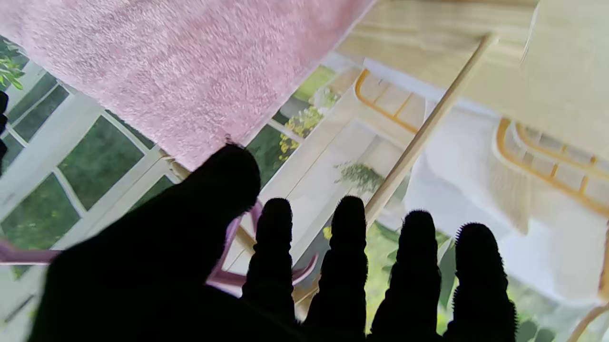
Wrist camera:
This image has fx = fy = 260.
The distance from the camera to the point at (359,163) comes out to 49.1 cm.
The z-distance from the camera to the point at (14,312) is 51.0 cm.
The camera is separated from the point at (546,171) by 39.3 cm.
